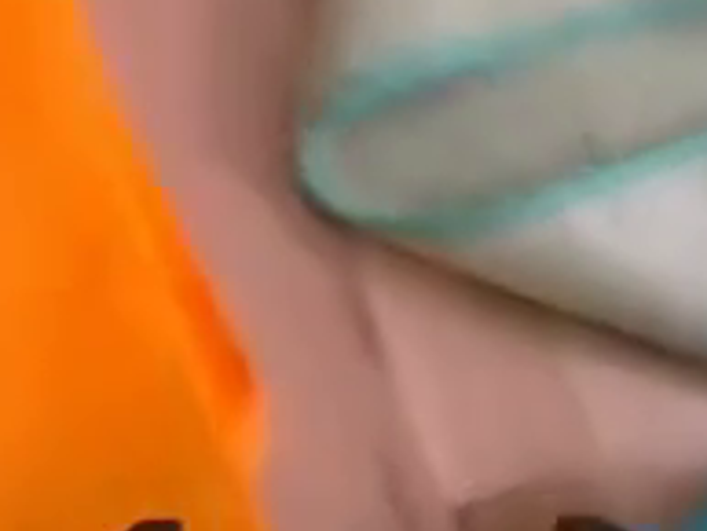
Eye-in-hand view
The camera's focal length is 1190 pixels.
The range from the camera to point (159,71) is 25.3 centimeters.
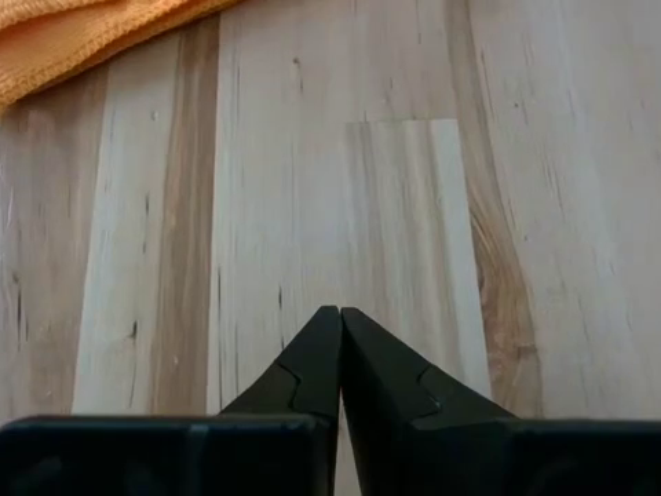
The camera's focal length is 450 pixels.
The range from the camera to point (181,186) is 16.2 centimeters.
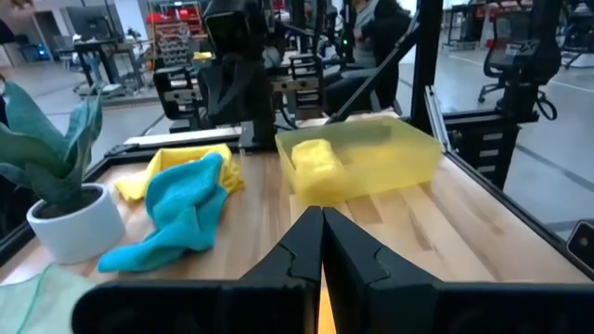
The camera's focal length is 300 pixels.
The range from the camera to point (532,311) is 3.6 centimeters.
